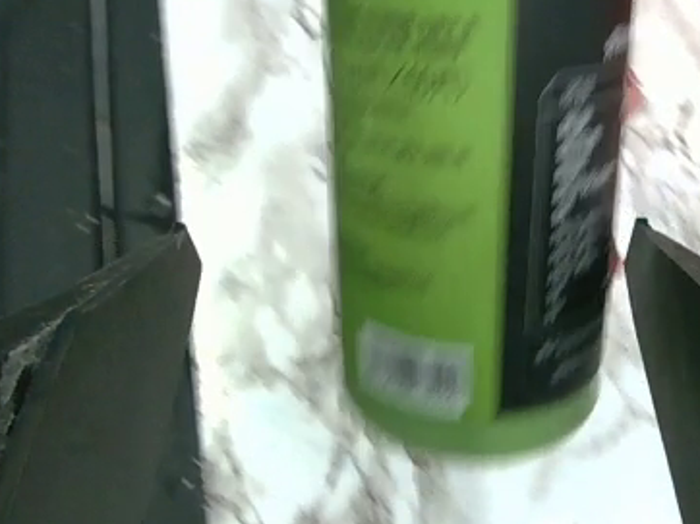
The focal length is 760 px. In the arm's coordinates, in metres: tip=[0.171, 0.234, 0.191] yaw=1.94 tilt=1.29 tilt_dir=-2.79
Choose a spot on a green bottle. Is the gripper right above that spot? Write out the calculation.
Green bottle: at (480, 24)
Where the gripper would land: (409, 253)
Offset right in the picture: about 0.007 m
Offset up in the picture: about 0.013 m
Picture right, in the arm's axes = (cos(yaw), sin(yaw)) = (cos(1.94), sin(1.94)) = (-0.361, 0.933)
Picture up, in the arm's axes = (-sin(yaw), cos(yaw)) = (-0.933, -0.361)
Move = offset right * picture right + offset up * picture up = 0.007 * (-0.361, 0.933) + 0.013 * (-0.933, -0.361) = (-0.015, 0.002) m
Target = tip + move = (0.171, 0.234) + (-0.015, 0.002) = (0.156, 0.236) m
Distance to move = sqrt((-0.015)^2 + 0.002^2) = 0.015 m
Lined up (within 0.02 m)? 0.015 < 0.02, so yes
